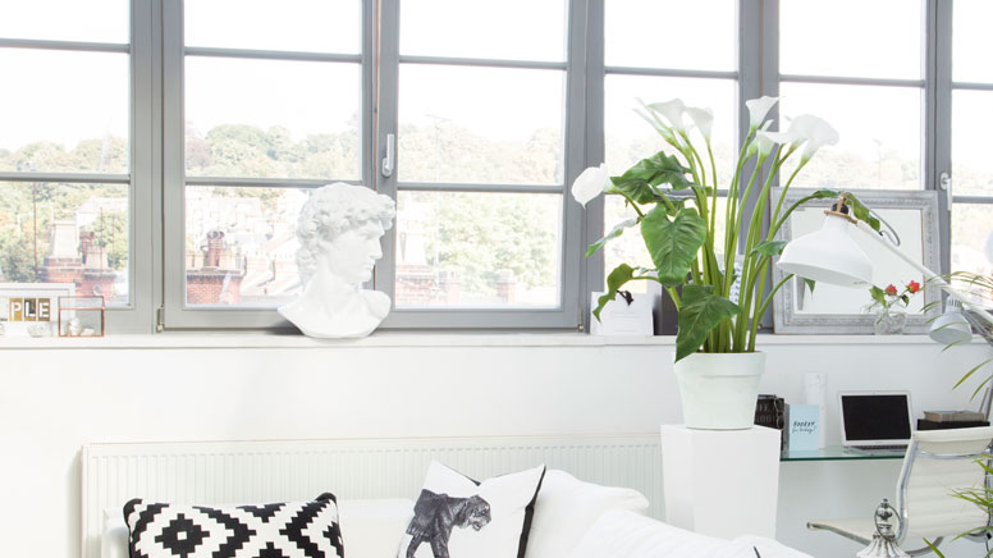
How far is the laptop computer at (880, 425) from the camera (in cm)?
615.2
